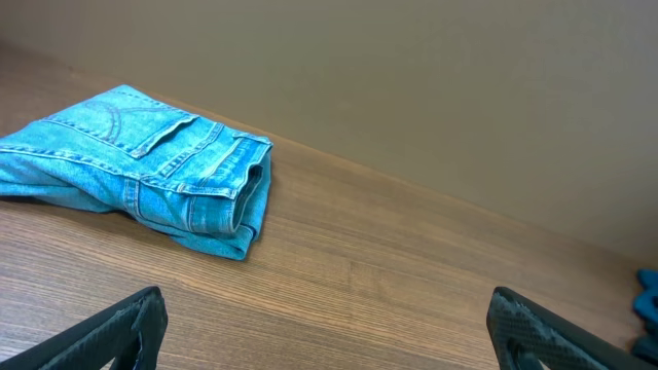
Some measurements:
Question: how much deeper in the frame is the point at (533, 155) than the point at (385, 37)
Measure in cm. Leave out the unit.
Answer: 9.4

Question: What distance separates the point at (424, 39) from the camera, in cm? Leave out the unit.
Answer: 51.5

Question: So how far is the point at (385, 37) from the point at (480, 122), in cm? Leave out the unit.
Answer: 22.4

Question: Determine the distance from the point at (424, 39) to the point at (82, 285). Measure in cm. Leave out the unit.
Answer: 52.2

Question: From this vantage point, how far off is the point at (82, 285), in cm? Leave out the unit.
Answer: 25.1

